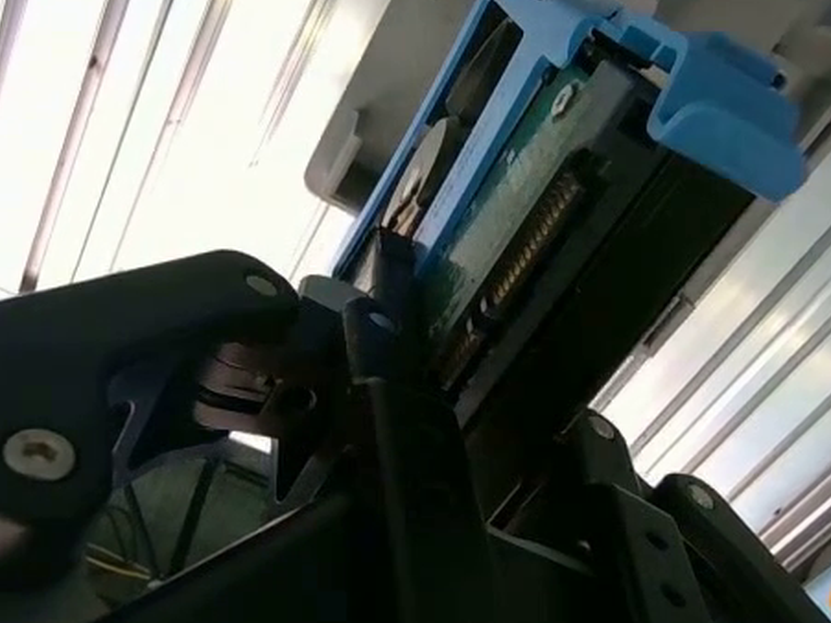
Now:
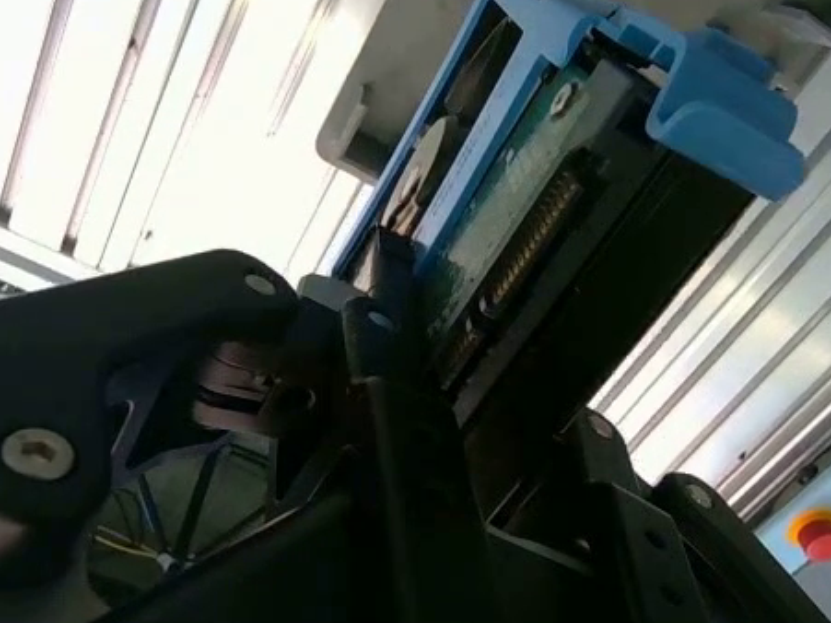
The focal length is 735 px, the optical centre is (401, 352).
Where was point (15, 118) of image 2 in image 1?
out of view
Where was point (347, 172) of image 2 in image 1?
[339, 208]
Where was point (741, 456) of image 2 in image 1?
[777, 511]
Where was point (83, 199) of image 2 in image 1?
[44, 235]
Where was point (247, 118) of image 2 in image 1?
[227, 146]
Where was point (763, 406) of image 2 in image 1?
[803, 459]
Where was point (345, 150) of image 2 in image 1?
[337, 185]
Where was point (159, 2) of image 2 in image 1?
[123, 15]
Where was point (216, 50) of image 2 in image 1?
[190, 69]
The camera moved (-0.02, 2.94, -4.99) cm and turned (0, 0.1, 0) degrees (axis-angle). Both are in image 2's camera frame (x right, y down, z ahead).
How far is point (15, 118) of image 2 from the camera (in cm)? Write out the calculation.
In image 1: out of view, so can't triangulate
Depth ≈ 40.5 cm
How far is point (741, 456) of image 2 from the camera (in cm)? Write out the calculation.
In image 1: (777, 511)
Lens distortion: small
With the camera's turn undone = (777, 511) rotated by (0, -0.1, 0) degrees = (775, 511)
Parallax in y = 511 − 456 = 55 px
Pixels from centre = 511 − 352 = 159 px
Depth = (focal length × move down − pixels from centre × move ahead) / parallax = (735 × 2.94 − 159 × (-4.99)) / 55 = (2160.9 − (-793.41)) / 55 = 2954.31 / 55 = 53.7 cm
